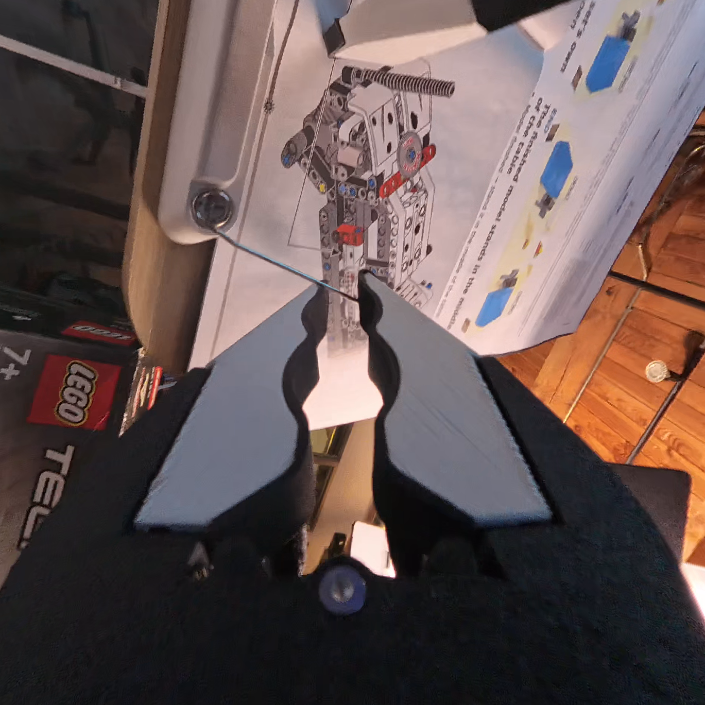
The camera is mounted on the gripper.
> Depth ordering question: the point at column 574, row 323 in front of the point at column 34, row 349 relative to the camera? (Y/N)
N.
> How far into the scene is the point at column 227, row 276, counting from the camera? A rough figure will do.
Roughly 5 inches.
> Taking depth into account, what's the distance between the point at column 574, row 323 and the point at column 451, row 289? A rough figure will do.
Roughly 11 inches.
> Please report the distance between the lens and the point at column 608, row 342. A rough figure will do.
Roughly 118 inches.
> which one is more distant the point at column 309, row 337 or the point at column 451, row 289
The point at column 451, row 289.
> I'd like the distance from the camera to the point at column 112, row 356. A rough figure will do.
Roughly 8 inches.
